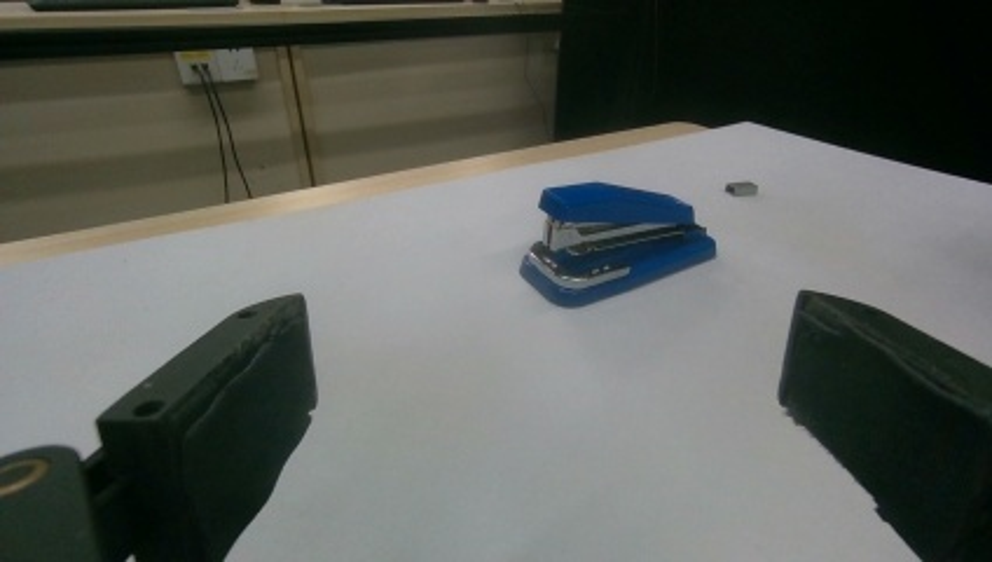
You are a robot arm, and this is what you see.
Operator: Give an estimate of the distance between the blue stapler seen at column 625, row 237 and the wall socket seen at column 232, row 66.
Robot: 1280mm.
Operator: I'm about to grab the blue stapler. How wide is it?
Robot: 68mm.
Operator: Give an estimate of the overall length of the blue stapler.
Robot: 114mm.
Operator: When you look at this photo, can you tell me which of the two, the blue stapler or the wall socket, is positioned farther away from the camera that took it?
Robot: The wall socket.
